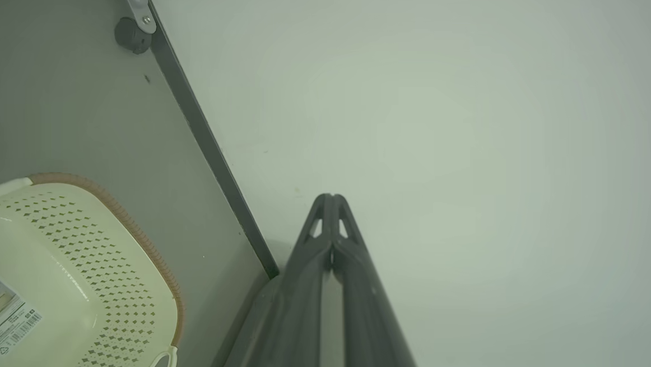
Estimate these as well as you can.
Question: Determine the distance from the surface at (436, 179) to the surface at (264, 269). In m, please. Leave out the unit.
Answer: 0.617

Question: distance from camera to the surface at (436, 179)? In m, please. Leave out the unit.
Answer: 0.653

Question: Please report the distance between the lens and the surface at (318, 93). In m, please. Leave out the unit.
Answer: 0.606

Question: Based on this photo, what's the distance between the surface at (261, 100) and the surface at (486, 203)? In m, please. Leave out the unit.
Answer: 0.588

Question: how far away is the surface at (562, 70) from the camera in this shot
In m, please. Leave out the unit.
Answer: 0.493

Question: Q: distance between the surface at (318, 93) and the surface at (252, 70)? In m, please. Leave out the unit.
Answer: 0.154

